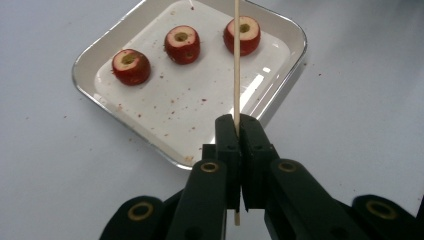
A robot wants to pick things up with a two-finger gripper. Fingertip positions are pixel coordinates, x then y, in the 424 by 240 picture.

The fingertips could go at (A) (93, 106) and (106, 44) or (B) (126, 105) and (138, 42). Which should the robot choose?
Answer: B

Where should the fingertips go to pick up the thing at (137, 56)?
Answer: [[109, 72], [160, 72]]

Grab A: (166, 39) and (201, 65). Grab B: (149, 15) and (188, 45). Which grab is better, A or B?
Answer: A

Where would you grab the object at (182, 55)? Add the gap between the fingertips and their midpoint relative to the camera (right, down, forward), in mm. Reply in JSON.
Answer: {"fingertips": [[164, 34], [207, 68]], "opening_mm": 56, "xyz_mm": [-23, -60, 187]}

